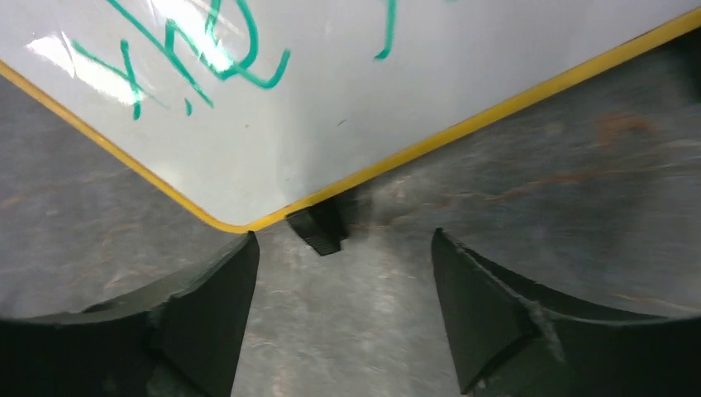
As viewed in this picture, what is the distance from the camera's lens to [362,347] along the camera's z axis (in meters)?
0.19

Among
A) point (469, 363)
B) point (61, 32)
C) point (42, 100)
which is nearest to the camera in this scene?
point (469, 363)

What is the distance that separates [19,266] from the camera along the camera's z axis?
42.7 centimetres

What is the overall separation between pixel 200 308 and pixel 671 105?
0.533 feet

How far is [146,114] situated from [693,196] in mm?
206

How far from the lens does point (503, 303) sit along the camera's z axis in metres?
0.08

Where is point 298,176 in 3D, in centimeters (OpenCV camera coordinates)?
(-2.3, -1.0, 16.1)

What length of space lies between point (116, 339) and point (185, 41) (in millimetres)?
103

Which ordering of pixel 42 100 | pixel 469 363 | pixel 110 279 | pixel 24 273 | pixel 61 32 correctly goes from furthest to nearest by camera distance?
pixel 24 273
pixel 110 279
pixel 42 100
pixel 61 32
pixel 469 363

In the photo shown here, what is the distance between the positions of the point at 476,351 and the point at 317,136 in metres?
0.10

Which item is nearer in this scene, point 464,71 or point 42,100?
point 464,71

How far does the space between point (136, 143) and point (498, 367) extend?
164 mm

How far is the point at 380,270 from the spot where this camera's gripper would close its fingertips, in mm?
42

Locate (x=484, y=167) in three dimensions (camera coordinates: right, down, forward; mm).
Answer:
(58, -14, 153)

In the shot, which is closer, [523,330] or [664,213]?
[523,330]

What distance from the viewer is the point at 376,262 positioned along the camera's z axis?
0.18 m

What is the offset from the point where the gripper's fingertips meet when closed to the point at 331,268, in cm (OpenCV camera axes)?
(-0.8, 2.1, 4.9)

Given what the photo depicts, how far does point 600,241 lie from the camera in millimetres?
135

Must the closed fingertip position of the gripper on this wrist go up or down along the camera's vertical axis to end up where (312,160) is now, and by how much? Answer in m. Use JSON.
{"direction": "up", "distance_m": 0.034}

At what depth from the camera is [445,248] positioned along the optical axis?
0.422 ft

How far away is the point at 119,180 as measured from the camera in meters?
0.30

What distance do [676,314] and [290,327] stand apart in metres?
0.18

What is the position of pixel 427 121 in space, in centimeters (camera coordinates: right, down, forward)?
(2.9, -2.9, 13.3)

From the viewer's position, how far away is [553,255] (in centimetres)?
14.3

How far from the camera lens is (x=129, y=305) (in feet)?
0.24

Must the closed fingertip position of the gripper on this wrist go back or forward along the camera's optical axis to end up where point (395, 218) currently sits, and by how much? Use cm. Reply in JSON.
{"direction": "forward", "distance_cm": 2.7}

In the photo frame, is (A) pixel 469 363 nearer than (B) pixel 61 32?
Yes
